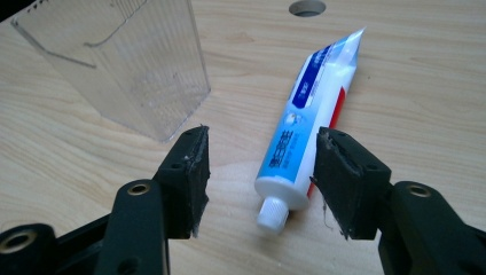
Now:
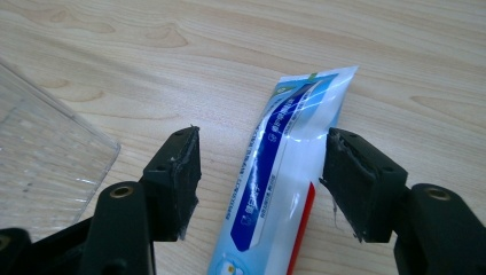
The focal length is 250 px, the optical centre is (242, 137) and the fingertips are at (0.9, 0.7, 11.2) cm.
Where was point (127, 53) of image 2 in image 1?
[214, 46]
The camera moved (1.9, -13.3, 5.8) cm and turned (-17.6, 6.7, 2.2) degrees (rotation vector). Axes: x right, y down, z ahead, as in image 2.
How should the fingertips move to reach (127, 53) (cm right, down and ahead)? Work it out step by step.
In image 1: (214, 46)
Lens distortion: small
Without the rotation = (214, 46) rotated by (17.6, -6.7, -2.2) degrees = (169, -57)
Disparity in y = -57 - 53 = -110 px
Pixels from centre = -57 - 137 = -194 px
Depth = (focal length * move down - pixels from centre * move ahead) / disparity = (250 * (-13.3) - (-194) * 5.8) / (-110) = (-3325 - (-1125.2)) / (-110) = -2199.8 / (-110) = 20.0 cm
Right of the camera = (x - centre x) * depth / focal length = (127 - 242) * 20.0 / 250 = -9.2 cm
Down from the camera = (y - centre y) * depth / focal length = (53 - 137) * 20.0 / 250 = -6.7 cm
Offset = (right, down, depth) - fingertips = (-9.2, -6.7, 20.0) - (0.9, 0.7, 11.2) = (-10.1, -7.4, 8.8) cm
Is that point where the fingertips would close? no
